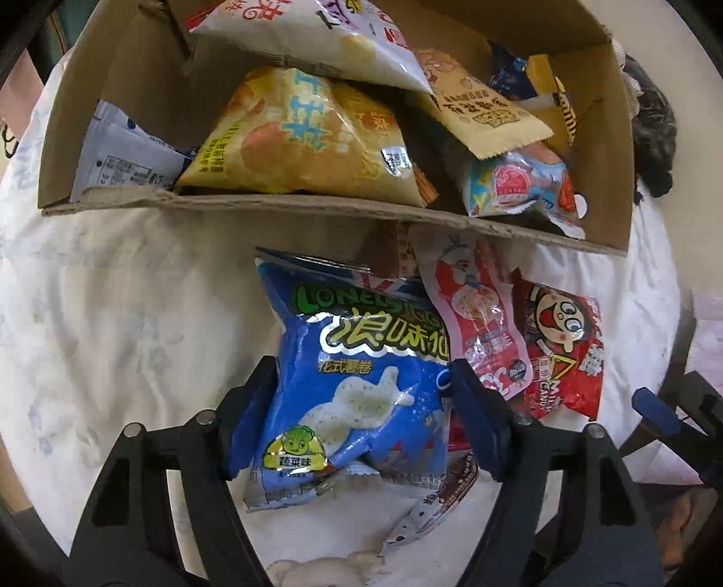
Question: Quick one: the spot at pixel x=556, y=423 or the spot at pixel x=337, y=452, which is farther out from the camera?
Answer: The spot at pixel x=556, y=423.

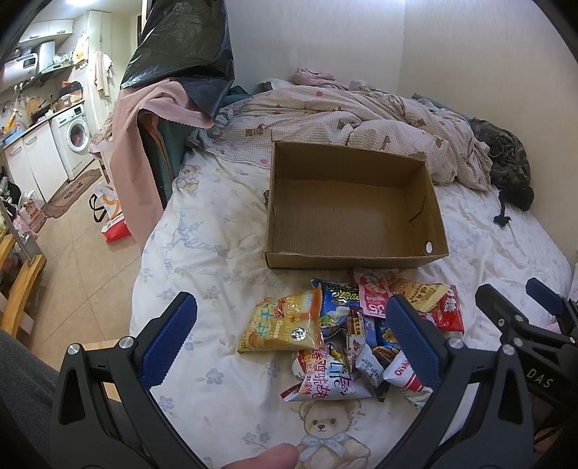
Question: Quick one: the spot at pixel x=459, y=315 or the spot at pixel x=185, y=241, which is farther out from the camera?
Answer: The spot at pixel x=185, y=241.

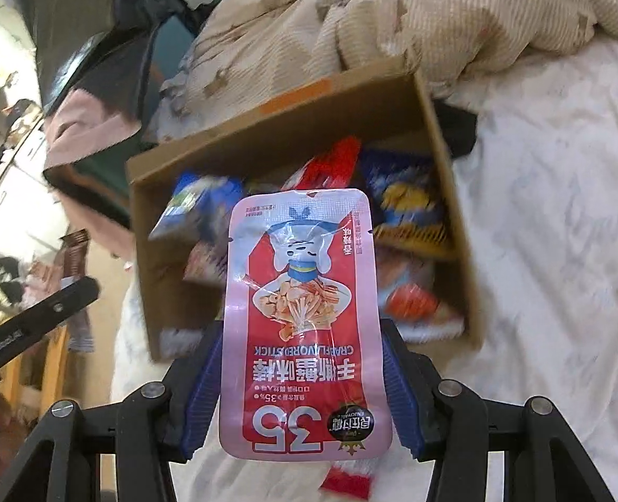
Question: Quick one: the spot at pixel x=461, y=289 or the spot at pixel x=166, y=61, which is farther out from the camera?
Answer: The spot at pixel x=166, y=61.

